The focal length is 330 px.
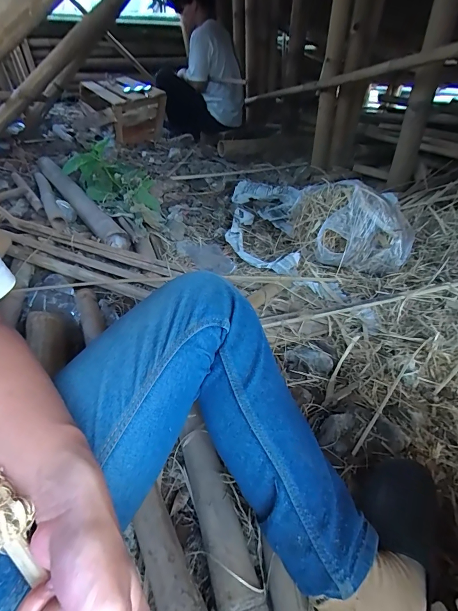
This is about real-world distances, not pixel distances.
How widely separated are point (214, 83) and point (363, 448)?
2095 mm

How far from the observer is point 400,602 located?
31.8cm

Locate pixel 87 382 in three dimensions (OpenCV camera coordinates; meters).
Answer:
(-0.152, 0.083, 0.350)

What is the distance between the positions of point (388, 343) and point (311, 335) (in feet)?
0.544

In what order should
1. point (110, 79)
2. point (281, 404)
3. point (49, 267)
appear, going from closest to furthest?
1. point (281, 404)
2. point (49, 267)
3. point (110, 79)

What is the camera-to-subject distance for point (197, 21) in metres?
1.899

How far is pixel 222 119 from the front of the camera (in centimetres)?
202.3

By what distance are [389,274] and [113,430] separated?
0.808 meters

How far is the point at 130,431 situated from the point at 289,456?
175mm

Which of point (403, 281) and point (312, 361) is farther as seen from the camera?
point (403, 281)

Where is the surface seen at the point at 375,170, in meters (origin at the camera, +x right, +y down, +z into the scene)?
(0.734, -0.679, 1.632)

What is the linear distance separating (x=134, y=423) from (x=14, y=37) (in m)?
0.742

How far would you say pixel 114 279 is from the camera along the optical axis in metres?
0.794

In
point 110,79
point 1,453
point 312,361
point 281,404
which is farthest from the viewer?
point 110,79

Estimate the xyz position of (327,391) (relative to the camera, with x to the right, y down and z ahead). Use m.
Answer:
(0.197, 0.173, 0.652)

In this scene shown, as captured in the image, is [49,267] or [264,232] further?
[264,232]

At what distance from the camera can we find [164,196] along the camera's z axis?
4.653 ft

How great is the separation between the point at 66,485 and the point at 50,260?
71.8cm

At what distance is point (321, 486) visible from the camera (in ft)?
1.181

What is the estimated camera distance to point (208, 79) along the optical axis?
196.6 centimetres

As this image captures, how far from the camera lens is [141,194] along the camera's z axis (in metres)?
1.175

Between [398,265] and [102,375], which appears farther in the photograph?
[398,265]

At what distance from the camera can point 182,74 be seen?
2.061 metres
